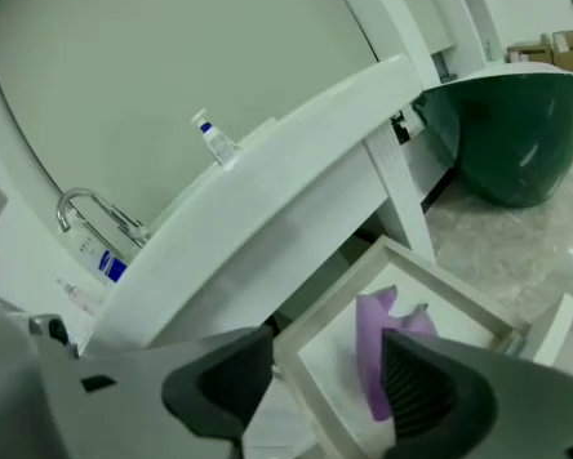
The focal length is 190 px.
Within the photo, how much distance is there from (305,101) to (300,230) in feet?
2.627

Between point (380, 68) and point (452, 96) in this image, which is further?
point (452, 96)

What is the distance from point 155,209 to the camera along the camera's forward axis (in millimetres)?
713

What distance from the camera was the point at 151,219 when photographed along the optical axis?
71.9cm

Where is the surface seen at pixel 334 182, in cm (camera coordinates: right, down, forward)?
(4.9, -4.9, 19.4)

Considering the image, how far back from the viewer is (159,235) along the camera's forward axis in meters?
0.124

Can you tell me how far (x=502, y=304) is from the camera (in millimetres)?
388

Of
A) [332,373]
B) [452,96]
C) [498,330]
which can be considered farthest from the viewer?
[452,96]

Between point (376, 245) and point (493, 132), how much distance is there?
0.604 metres

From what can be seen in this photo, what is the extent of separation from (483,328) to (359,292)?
0.194 metres

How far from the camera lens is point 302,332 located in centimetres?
28.5

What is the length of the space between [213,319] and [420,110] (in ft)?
2.782

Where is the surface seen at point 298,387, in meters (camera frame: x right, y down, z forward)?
(0.007, 0.207, 0.216)

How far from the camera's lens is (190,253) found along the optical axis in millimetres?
133

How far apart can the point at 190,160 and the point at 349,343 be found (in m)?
0.770

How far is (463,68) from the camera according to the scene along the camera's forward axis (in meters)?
0.907

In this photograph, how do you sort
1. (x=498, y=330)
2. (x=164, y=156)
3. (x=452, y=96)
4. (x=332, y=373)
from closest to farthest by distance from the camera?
(x=498, y=330) → (x=332, y=373) → (x=452, y=96) → (x=164, y=156)

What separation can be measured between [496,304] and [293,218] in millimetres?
241

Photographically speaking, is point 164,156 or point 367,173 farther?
point 164,156

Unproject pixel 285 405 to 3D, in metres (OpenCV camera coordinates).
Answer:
(-0.016, 0.318, 0.287)

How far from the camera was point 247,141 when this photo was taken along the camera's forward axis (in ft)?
1.791

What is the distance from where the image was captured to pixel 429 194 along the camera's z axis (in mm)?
884

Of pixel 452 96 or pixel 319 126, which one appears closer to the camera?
pixel 319 126
